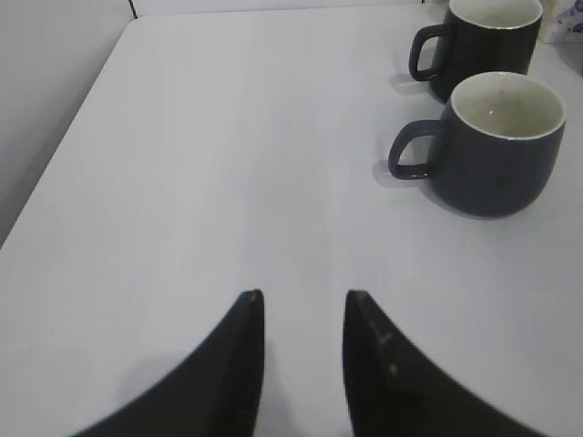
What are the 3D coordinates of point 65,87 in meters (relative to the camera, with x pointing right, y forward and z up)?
(-0.248, 0.495, 0.126)

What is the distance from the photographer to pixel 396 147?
0.350 meters

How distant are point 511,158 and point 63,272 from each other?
0.332 metres

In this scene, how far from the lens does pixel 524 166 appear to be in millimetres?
306

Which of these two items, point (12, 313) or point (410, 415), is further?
point (12, 313)

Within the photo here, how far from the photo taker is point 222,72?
0.513 meters

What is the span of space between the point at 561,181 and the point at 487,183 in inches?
3.73

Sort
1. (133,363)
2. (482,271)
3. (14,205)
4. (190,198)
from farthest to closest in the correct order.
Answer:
(14,205)
(190,198)
(482,271)
(133,363)

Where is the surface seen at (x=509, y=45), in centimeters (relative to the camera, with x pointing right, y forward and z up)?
(18.9, 39.2, 13.7)

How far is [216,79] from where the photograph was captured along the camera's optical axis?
50.4cm

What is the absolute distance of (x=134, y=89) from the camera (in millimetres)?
499

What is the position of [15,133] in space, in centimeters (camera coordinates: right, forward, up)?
(-26.4, 43.3, 6.7)

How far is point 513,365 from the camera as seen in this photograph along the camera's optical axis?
10.77 inches

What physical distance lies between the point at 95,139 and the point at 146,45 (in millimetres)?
181

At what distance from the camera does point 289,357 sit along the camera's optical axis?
0.285m

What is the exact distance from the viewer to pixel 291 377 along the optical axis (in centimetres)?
27.7

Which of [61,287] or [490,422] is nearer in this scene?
[490,422]

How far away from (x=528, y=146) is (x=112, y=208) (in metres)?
0.321

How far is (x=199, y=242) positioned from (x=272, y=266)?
0.209ft

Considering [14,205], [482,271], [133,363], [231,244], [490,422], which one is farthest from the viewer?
[14,205]

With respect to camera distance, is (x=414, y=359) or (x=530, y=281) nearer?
(x=414, y=359)

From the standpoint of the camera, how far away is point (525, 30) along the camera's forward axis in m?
0.387

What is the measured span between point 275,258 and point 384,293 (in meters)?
0.084
